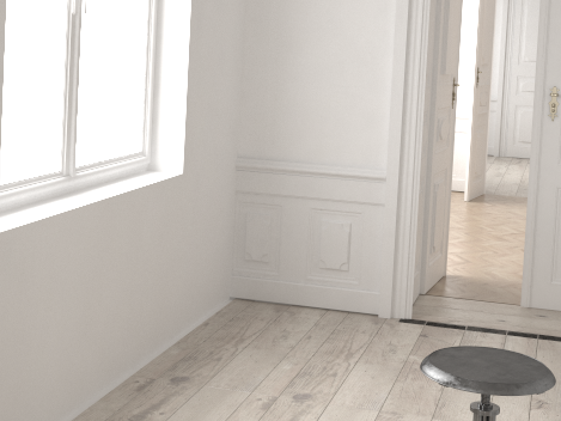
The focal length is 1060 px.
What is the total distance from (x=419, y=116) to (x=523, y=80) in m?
9.10

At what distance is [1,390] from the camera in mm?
3713

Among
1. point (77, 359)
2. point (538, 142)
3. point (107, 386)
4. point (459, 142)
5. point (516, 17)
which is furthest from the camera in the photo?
point (516, 17)

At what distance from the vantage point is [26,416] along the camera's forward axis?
3.92 m

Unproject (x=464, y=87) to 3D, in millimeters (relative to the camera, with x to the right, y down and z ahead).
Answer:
(1900, -1261, 10817)

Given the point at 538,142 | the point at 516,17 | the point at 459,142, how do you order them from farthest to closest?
the point at 516,17 > the point at 459,142 > the point at 538,142

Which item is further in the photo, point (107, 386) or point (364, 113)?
point (364, 113)

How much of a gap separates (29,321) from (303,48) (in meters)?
2.62

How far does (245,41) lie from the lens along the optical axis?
5.96 m

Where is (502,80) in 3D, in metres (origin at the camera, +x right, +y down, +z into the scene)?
(3.07, -1.78, 14.44)

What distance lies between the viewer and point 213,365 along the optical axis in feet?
16.3

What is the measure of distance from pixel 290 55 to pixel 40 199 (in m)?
2.14

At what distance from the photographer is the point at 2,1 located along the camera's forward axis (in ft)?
11.2

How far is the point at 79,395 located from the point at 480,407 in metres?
1.77

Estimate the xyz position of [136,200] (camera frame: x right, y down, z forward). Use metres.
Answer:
(-0.63, -0.05, 4.69)

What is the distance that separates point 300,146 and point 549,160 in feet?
4.82

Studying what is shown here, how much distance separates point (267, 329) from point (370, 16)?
1.78 metres

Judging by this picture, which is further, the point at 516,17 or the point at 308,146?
the point at 516,17

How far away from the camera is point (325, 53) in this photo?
230 inches

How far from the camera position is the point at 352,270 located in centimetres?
599

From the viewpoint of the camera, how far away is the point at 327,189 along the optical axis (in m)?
5.94

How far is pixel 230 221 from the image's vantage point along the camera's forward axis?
6.05m

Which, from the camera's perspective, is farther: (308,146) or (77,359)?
(308,146)
